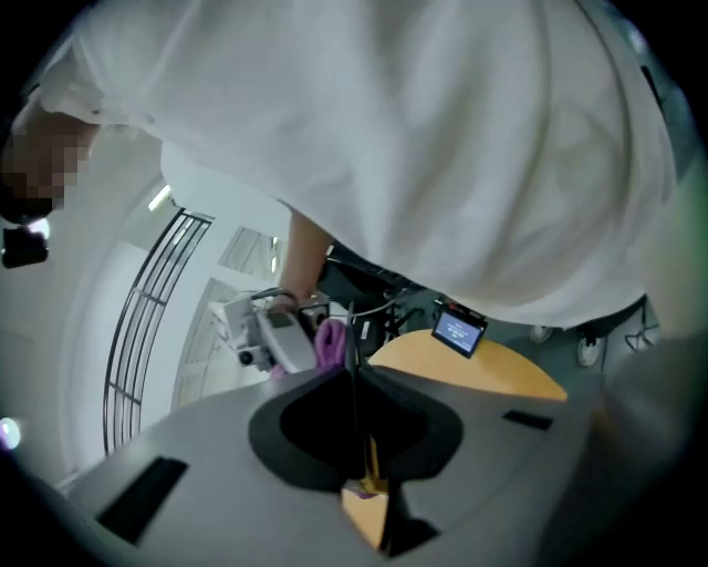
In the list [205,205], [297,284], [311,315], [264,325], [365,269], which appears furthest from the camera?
[205,205]

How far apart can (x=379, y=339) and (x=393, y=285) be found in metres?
0.531

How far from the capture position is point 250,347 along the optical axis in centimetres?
18.7

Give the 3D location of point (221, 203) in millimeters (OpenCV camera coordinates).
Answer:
(-1964, -1202, 1999)

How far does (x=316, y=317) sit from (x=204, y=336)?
3.465 metres

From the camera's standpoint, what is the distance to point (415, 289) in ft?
4.842

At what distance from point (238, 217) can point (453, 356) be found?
299.5cm

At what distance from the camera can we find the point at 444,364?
1.260 ft

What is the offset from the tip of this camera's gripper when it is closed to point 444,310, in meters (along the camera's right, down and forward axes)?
(0.192, 0.007, 0.223)

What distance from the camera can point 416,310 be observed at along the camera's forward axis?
152.3 cm

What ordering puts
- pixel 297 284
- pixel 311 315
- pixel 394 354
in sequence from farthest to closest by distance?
pixel 394 354
pixel 297 284
pixel 311 315

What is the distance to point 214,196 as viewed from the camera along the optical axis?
6.255ft

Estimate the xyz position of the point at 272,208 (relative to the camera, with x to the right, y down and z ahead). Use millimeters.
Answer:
(-1075, -1004, 2031)

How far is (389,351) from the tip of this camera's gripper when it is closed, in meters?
0.560

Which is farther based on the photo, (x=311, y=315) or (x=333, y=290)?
(x=333, y=290)

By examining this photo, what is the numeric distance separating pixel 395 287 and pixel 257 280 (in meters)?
1.925

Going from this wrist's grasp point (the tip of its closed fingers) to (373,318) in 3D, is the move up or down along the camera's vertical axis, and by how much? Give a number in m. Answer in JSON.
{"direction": "down", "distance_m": 0.266}

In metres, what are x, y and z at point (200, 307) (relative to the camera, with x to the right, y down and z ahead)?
(-2.095, 0.343, 1.832)

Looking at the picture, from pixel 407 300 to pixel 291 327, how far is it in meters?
1.616

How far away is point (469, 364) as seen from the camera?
320 millimetres

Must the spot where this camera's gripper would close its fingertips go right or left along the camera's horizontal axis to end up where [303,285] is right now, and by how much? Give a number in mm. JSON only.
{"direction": "left", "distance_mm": 93}

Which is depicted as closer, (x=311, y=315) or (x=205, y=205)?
(x=311, y=315)

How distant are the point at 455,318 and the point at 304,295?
1.011ft

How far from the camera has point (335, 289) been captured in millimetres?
1577

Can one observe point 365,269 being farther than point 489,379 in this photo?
Yes

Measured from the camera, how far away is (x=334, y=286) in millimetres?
1554

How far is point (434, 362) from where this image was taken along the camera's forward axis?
0.415 meters
